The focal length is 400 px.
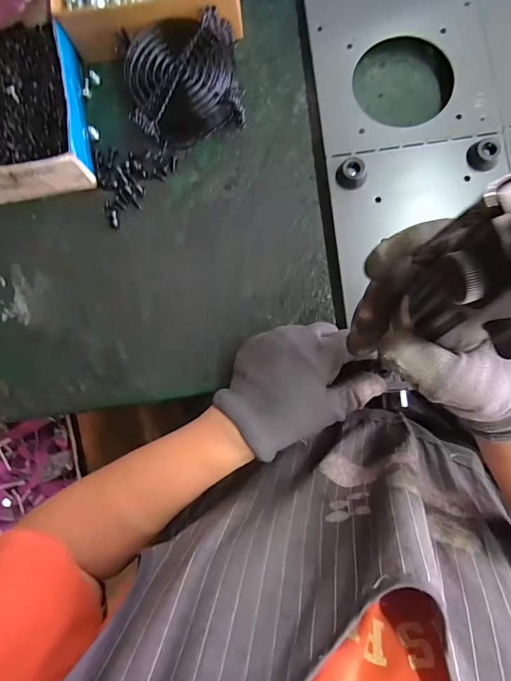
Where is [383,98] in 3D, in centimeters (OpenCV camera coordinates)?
(11.7, -22.2, 36.3)

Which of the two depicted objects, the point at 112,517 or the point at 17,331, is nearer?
the point at 112,517

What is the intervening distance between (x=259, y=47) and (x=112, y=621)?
0.464 metres

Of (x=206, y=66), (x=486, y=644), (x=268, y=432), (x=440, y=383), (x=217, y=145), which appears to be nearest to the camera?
(x=440, y=383)

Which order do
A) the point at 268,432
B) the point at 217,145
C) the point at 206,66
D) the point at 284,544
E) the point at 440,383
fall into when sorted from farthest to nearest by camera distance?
the point at 217,145, the point at 206,66, the point at 268,432, the point at 284,544, the point at 440,383

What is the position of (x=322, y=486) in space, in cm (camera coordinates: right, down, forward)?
(5.1, 11.1, 30.1)

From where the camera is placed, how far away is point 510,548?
0.286 meters

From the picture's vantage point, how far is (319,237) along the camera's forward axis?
1.178 ft

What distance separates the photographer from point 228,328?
0.352 m

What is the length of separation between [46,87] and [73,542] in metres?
0.387

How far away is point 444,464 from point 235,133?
370 millimetres

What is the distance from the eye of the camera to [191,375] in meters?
0.355

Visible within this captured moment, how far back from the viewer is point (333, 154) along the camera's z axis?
0.344 metres

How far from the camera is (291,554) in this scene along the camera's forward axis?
0.241 m

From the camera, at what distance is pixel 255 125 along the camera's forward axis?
1.218ft

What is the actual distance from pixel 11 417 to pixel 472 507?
399mm

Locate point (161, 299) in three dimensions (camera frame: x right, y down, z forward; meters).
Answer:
(-0.085, -0.037, 0.361)

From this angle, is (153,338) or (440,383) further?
(153,338)

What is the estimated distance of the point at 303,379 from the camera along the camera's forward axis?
0.907 feet

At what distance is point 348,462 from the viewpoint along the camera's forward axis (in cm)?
34.3

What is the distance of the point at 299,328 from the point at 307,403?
0.059 metres

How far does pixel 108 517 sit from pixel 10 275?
0.242 metres
